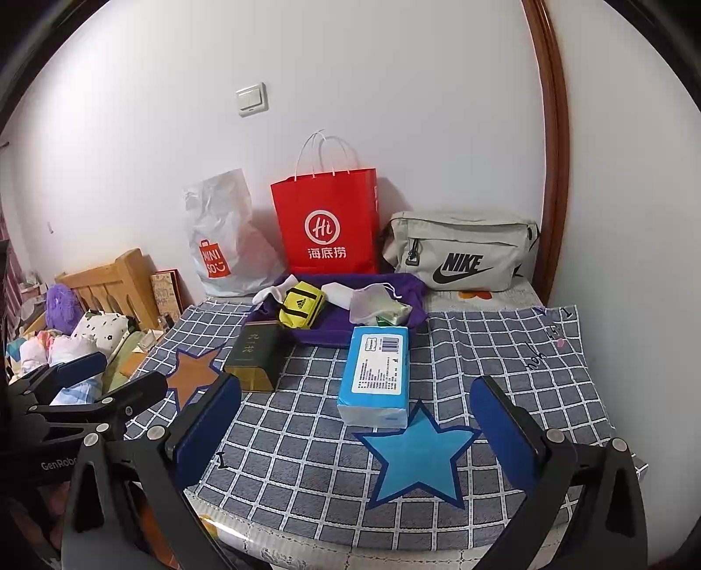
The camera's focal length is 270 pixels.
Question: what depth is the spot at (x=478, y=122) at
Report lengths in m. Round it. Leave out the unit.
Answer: 0.52

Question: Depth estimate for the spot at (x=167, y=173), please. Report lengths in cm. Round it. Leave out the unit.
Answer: 68

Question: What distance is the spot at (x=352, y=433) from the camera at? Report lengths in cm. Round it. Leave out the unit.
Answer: 34

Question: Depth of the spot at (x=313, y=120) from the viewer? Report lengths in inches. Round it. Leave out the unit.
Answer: 23

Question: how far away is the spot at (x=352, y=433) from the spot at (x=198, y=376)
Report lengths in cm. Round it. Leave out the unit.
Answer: 32

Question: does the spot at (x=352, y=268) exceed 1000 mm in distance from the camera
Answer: No.

